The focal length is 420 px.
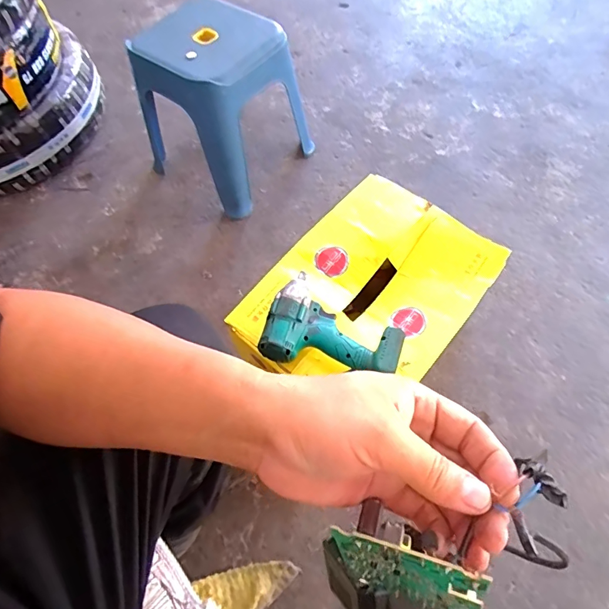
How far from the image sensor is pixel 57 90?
99.7 centimetres

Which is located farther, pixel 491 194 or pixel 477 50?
pixel 477 50

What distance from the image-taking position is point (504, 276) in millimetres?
872

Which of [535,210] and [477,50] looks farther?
[477,50]

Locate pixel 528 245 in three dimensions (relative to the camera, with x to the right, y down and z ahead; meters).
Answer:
(0.487, -0.129, 0.910)

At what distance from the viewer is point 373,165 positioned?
1.028m

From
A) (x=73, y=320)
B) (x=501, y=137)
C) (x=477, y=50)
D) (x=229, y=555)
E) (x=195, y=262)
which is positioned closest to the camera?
(x=73, y=320)

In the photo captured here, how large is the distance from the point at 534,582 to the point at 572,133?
1.010 meters

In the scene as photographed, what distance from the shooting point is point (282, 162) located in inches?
40.98

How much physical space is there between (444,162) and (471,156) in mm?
73

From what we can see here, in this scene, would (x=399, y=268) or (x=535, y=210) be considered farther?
(x=535, y=210)

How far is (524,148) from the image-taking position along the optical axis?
1051 millimetres

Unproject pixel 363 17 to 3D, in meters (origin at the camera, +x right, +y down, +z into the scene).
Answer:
(0.188, -0.910, 1.298)

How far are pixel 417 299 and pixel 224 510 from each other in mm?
480

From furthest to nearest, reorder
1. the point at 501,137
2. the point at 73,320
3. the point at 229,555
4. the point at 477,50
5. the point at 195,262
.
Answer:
the point at 477,50 > the point at 501,137 > the point at 195,262 > the point at 229,555 > the point at 73,320

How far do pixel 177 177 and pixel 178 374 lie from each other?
35.90 inches

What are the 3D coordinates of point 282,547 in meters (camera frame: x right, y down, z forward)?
(-0.037, 0.394, 0.696)

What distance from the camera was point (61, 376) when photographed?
256 millimetres

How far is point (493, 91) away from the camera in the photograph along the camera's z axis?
115.2 centimetres

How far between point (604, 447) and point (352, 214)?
1.991 feet

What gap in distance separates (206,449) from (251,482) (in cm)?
53.8

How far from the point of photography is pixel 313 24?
1.260 metres

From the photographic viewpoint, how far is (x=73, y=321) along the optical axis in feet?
0.879
